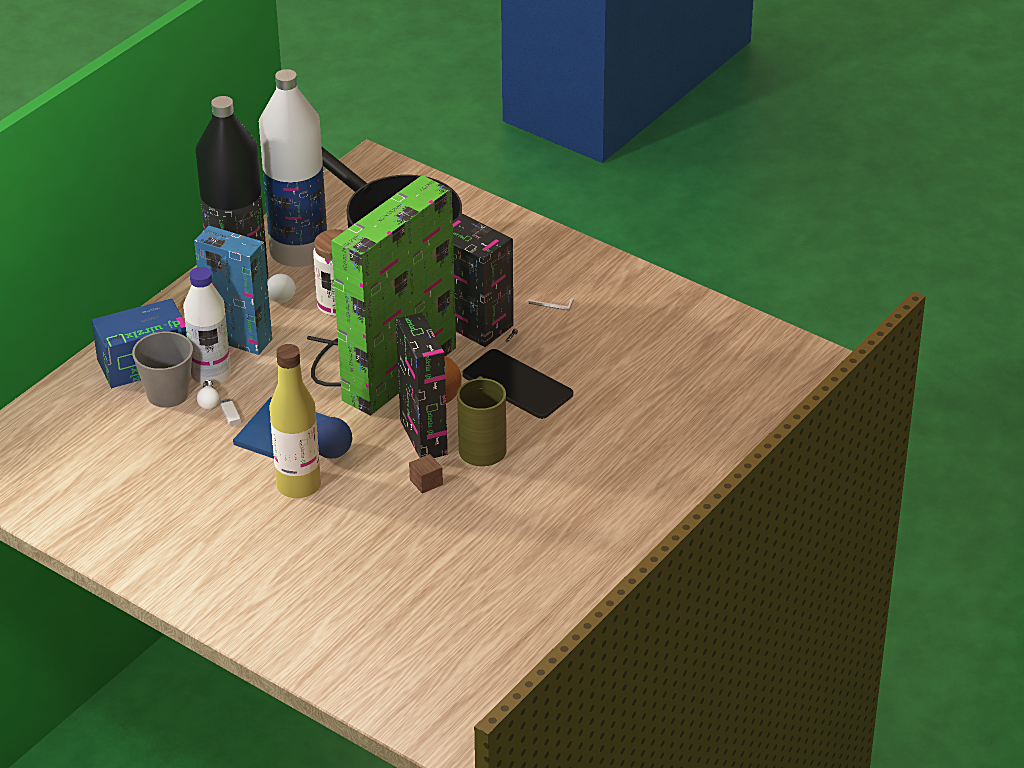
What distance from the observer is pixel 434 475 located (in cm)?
354.5

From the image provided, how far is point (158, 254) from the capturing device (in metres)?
4.165

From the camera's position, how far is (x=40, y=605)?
427.3 cm

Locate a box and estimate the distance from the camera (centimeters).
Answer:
[238, 285], 370.8 centimeters

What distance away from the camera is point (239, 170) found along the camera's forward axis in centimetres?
374.5

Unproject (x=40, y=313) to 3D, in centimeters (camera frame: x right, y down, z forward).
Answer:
(-70.9, -10.6, 397.9)

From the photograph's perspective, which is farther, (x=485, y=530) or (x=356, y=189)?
(x=356, y=189)

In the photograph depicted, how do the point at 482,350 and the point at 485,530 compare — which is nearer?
the point at 485,530

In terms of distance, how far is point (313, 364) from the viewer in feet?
12.314

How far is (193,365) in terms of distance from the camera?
3.717 meters

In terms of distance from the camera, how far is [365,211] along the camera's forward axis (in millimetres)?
3953

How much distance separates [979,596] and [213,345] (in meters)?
1.636

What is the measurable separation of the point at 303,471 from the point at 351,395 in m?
0.195

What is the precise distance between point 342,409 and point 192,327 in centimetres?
23.7

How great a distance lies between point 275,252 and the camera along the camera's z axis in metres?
3.935

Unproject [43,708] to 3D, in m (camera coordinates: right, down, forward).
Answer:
(-0.778, 0.539, 4.394)

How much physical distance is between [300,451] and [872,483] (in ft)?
2.751

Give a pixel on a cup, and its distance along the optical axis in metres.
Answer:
(164, 367), 3.722 metres

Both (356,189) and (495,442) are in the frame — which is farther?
(356,189)
